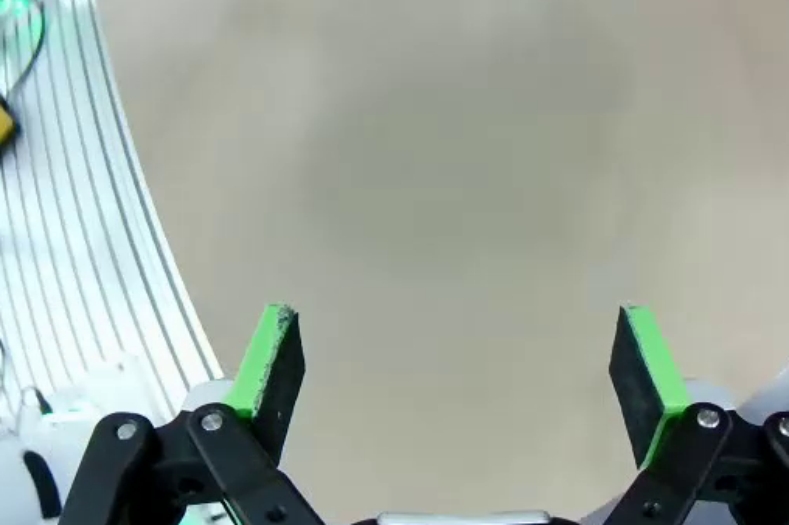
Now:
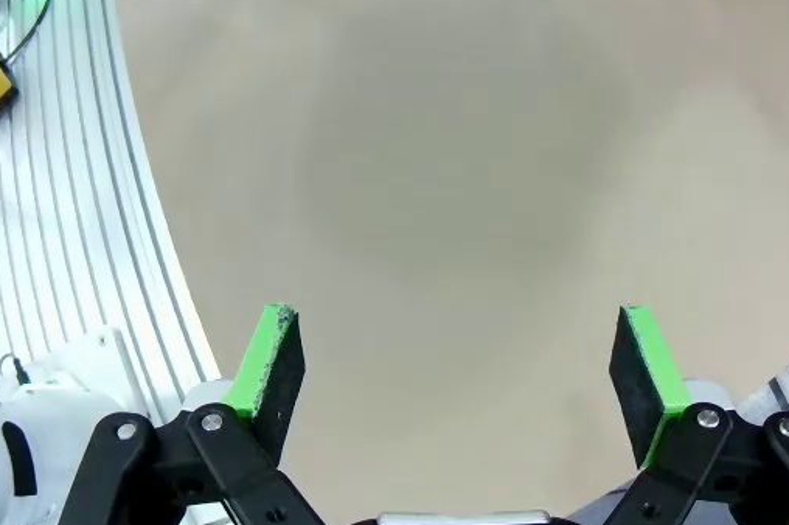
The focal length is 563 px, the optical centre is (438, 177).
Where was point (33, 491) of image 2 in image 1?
[58, 512]
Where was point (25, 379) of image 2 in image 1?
[48, 409]
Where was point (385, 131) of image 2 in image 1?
[378, 143]
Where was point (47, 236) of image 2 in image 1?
[59, 268]
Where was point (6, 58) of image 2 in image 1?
[6, 95]
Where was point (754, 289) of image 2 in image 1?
[758, 275]
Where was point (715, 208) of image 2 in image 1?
[713, 197]
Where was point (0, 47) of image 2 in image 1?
out of view
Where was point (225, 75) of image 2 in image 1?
[217, 99]
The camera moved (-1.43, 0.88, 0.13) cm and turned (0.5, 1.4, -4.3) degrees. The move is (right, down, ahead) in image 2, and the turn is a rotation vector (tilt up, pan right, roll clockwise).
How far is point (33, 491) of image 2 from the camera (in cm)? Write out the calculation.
Match in image 1: (58, 512)
Lens distortion: too large to triangulate
Estimated depth ≈ 30.2 cm
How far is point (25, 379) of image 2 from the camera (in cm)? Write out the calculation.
Match in image 1: (48, 409)
Lens distortion: too large to triangulate
Estimated depth ≈ 43.7 cm
